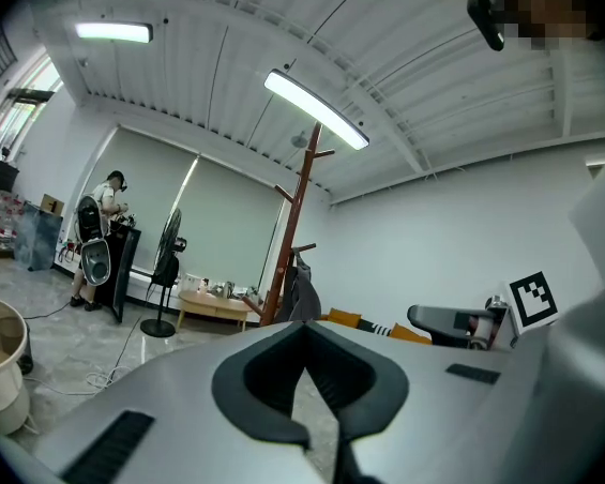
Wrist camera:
Query: Check if point (184, 319) is closer to camera than point (350, 100). (yes/no)
Result: no
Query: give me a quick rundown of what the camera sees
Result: It's a tilted, wide-angle view of a bright room with white walls, a ribbed white ceiling and long ceiling lights, with dark gripper fingers in the foreground. On the left, a person stands working at something near a black pedestal fan and a low wooden table. A wooden coat stand with a dark garment on it is near the middle, and a black-and-white square marker is on the right.
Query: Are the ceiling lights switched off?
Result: No, the ceiling lights are on.
Query: In this picture, how far from the camera is the coat stand at pixel (295, 226)?
Result: 53 cm
